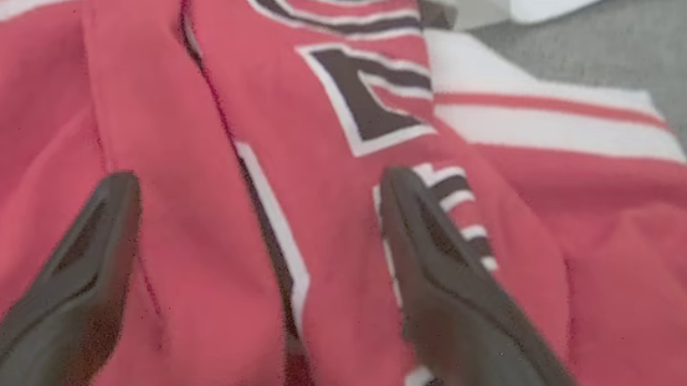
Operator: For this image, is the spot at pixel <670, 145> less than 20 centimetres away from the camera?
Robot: yep
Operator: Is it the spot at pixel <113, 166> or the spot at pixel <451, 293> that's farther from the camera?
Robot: the spot at pixel <113, 166>
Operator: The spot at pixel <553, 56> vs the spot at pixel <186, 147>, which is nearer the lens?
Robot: the spot at pixel <186, 147>
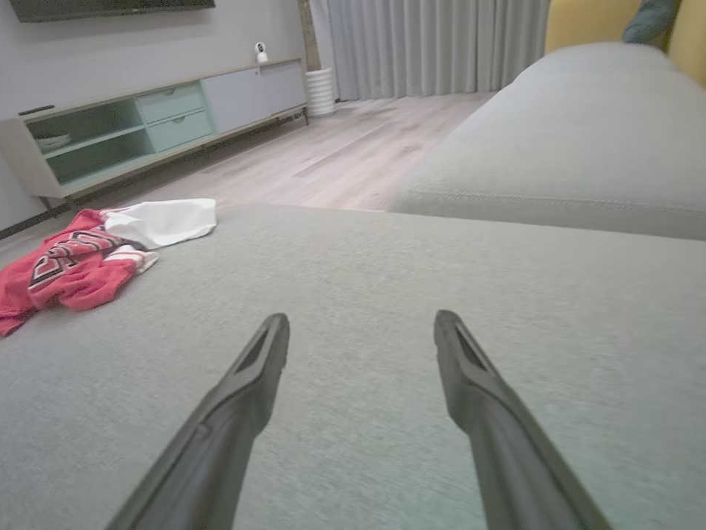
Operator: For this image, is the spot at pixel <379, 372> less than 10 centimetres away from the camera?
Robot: nope
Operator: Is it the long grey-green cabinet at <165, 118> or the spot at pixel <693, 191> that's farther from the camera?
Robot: the long grey-green cabinet at <165, 118>
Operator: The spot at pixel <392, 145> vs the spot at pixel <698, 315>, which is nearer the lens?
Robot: the spot at pixel <698, 315>
